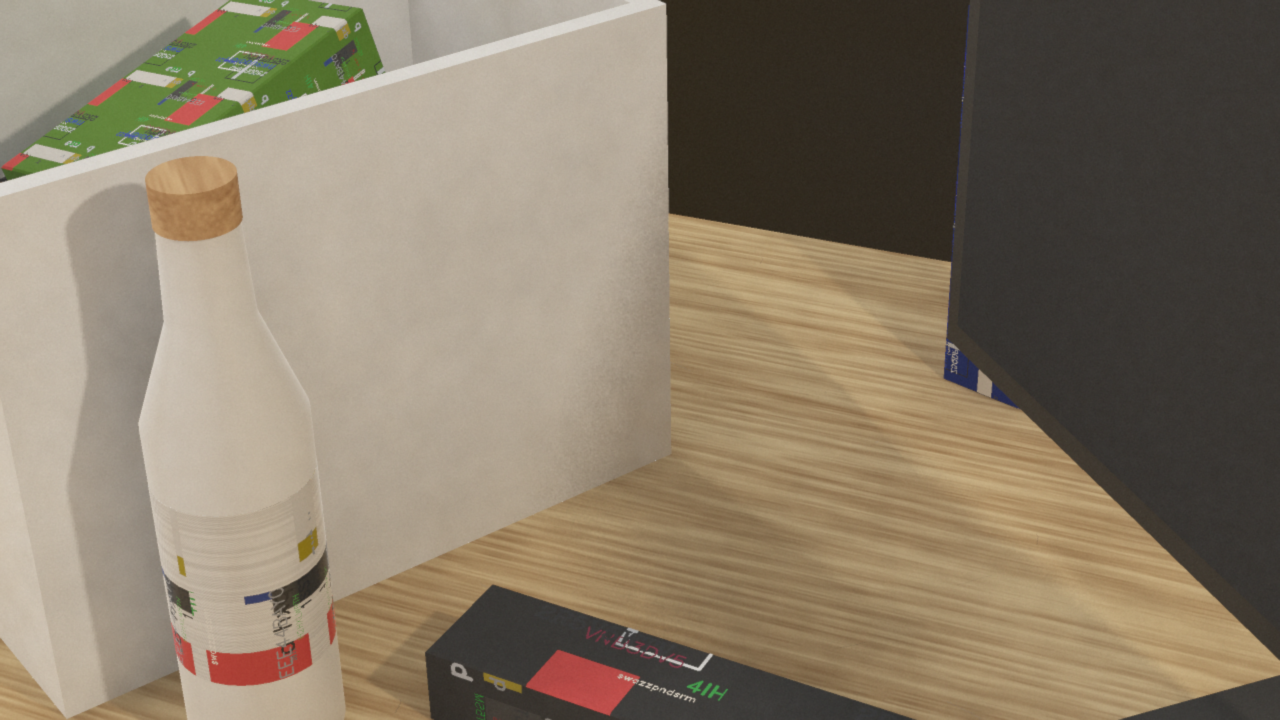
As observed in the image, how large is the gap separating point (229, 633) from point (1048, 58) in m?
0.366

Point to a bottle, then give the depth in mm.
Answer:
(233, 472), 693 mm

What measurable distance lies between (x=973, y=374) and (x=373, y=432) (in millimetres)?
313

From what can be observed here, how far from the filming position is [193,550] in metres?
0.710

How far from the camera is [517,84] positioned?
0.800 m

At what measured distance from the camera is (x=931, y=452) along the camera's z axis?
93.9 cm

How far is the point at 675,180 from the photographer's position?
1490 mm

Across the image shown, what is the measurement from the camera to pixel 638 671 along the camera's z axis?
75.1 cm

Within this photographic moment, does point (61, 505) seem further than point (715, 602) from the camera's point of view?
No

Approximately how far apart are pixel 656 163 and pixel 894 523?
7.47 inches

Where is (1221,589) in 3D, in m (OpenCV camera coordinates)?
(0.204, 0.080, 0.709)

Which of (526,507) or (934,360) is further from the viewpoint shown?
(934,360)

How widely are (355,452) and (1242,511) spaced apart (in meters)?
0.349

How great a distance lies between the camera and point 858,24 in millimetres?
1373

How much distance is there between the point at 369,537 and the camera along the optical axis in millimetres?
846

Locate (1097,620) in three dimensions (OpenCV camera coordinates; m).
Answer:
(0.187, 0.107, 0.828)

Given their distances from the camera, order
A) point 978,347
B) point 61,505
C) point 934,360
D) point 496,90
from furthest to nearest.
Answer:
point 934,360
point 978,347
point 496,90
point 61,505

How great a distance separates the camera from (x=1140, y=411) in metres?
0.737
